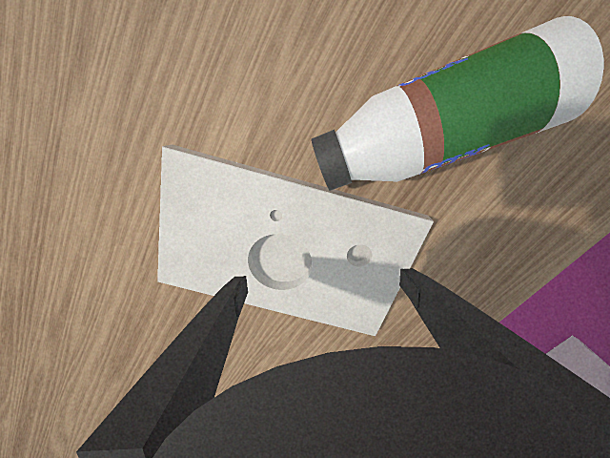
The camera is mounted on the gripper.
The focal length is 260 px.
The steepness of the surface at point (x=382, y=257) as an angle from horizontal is 0 degrees.
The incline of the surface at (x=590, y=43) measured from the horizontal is 25 degrees.
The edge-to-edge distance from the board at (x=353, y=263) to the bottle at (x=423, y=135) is 7 mm.
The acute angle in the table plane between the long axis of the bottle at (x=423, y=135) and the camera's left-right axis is 22 degrees.
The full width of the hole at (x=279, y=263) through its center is 46 mm.
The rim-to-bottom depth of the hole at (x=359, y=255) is 8 mm.
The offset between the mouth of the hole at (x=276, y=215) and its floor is 4 mm.
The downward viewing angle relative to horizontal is 66 degrees.
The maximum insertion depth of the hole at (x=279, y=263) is 11 mm.
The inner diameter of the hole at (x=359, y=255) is 17 mm.
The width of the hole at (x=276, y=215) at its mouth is 8 mm.
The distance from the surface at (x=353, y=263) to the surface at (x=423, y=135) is 97 mm.
